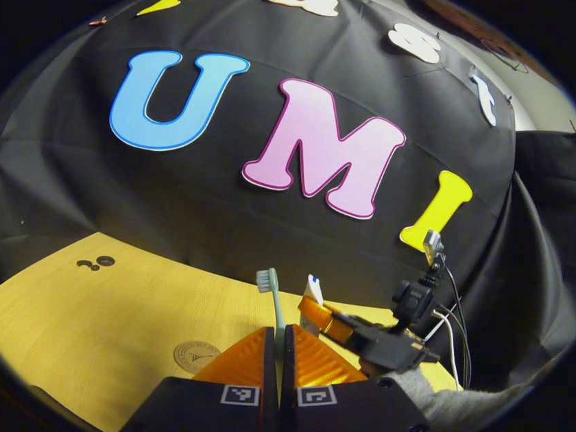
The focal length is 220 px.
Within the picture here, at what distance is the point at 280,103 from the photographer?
1.450ft

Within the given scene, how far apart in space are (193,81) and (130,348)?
0.630m

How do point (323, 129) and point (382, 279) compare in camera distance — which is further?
point (382, 279)

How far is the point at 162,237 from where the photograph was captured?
0.551 m

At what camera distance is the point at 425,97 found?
46.9 cm

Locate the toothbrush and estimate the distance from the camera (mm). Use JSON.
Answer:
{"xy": [271, 284], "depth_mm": 161}

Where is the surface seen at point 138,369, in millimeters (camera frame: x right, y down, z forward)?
(-240, 272, 200)

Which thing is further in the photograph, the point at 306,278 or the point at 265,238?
the point at 306,278

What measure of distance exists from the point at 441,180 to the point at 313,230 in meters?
0.438

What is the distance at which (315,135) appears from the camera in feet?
1.560

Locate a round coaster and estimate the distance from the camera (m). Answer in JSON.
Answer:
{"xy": [195, 356], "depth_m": 0.291}

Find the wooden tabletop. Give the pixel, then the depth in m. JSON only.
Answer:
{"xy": [105, 316], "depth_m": 0.270}

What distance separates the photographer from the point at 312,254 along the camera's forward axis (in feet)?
1.945

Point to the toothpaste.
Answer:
[313,291]

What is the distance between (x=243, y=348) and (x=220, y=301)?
1.503ft

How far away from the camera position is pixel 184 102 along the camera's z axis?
0.397 metres

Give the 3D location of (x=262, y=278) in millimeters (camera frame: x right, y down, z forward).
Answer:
(-20, 57, 170)

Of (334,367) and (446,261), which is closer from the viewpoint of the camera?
(334,367)

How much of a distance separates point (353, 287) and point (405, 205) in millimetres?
331

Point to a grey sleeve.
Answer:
[439,398]

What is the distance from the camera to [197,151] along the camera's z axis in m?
0.450

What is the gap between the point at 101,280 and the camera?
35.7cm
